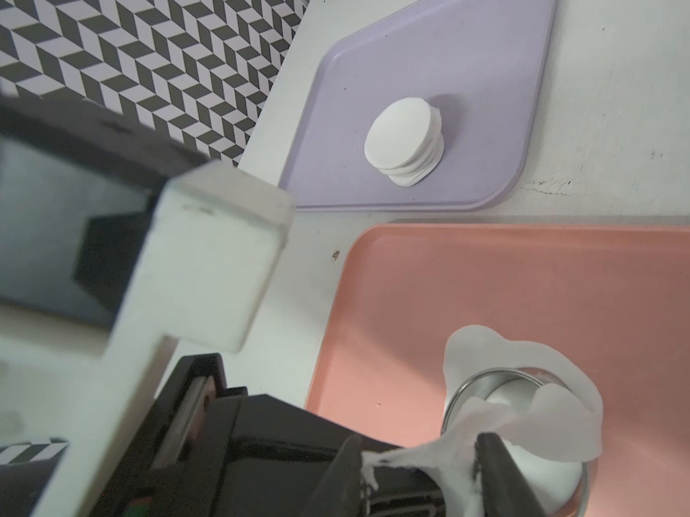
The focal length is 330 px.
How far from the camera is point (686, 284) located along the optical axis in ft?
0.443

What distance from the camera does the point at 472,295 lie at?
0.680 ft

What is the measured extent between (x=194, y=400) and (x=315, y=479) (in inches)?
1.93

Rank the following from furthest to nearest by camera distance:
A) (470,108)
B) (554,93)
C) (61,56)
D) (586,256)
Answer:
(61,56), (470,108), (554,93), (586,256)

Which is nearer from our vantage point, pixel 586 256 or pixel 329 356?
pixel 586 256

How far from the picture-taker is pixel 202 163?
0.224 ft

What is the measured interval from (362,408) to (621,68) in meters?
0.270

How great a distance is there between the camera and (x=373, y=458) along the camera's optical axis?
0.109m

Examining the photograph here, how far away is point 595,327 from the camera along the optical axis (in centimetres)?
15.6

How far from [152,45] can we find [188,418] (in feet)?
1.878

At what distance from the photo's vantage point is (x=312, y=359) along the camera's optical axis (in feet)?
0.970

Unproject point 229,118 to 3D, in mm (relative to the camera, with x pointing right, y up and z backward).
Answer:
(-192, 223, -602)

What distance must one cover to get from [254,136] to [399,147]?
0.366 m

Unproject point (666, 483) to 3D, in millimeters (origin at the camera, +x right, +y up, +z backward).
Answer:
(135, -89, -123)

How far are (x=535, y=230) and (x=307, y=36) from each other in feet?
1.616

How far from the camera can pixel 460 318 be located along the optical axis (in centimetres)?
20.9

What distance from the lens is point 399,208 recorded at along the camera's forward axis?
0.273m

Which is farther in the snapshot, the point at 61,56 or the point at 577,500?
the point at 61,56

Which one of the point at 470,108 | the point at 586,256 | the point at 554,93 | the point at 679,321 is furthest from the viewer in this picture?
the point at 470,108

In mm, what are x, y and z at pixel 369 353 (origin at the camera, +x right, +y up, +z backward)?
(20, -67, -252)

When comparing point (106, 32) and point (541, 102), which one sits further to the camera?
point (106, 32)

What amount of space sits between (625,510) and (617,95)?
207 mm

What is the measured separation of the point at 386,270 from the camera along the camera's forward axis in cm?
26.4
